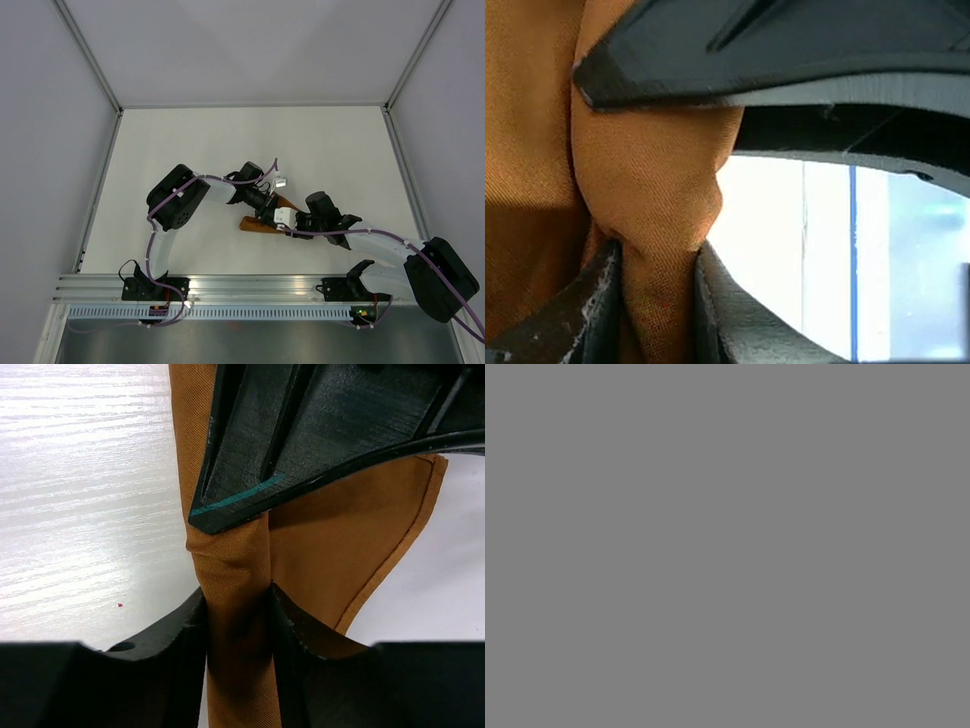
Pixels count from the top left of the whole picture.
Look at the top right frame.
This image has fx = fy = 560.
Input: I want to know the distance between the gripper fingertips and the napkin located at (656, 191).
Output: approx 0.027 m
